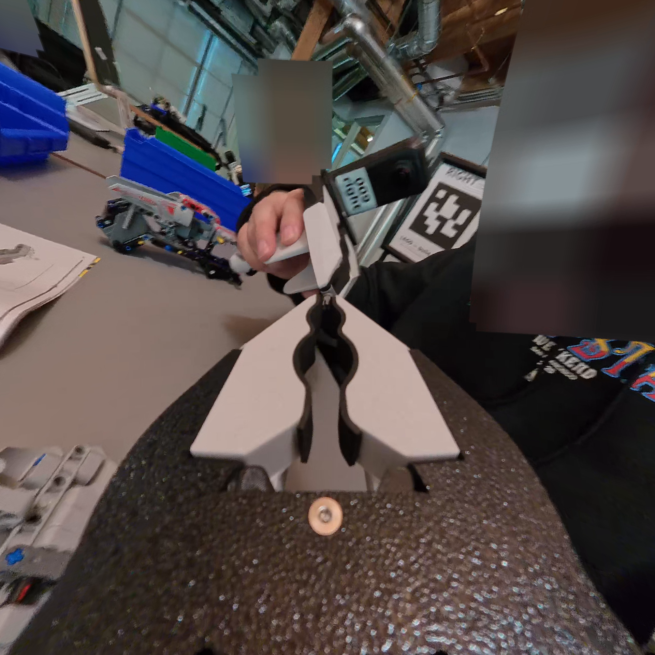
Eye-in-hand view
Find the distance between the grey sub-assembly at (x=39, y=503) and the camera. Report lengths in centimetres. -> It's roughly 11.5 centimetres from the lens.
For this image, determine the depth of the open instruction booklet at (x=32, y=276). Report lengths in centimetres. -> Maybe 23.2 centimetres.
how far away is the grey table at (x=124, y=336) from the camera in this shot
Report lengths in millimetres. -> I'd estimate 231 millimetres.
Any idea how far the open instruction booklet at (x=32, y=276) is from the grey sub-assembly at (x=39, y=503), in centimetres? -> That's roughly 20.9 centimetres.
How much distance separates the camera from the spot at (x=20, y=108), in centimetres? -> Somewhere near 43.8 centimetres.
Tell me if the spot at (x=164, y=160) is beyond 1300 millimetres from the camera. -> No.
